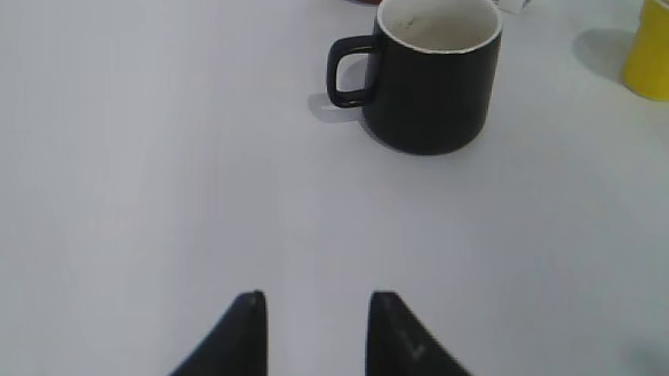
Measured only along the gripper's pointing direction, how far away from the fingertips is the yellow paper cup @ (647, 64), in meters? 0.323
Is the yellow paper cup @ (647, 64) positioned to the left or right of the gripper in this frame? right
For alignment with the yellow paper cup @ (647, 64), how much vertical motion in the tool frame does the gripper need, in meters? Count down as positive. -0.006
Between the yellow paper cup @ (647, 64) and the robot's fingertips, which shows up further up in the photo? the yellow paper cup @ (647, 64)
